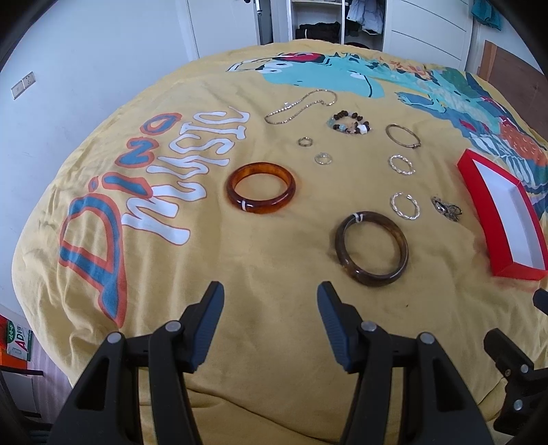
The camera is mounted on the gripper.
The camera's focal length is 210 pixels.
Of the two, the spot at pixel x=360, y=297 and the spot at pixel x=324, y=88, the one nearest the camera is the spot at pixel x=360, y=297.
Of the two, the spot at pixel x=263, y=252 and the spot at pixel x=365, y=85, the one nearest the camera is the spot at pixel x=263, y=252.
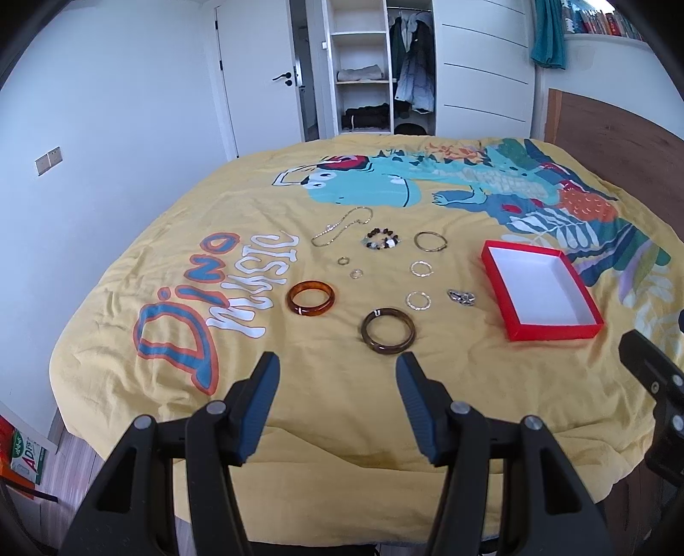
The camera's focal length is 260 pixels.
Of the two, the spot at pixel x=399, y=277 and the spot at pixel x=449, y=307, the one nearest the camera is the spot at pixel x=449, y=307.
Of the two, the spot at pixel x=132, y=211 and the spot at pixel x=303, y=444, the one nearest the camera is the spot at pixel x=303, y=444.
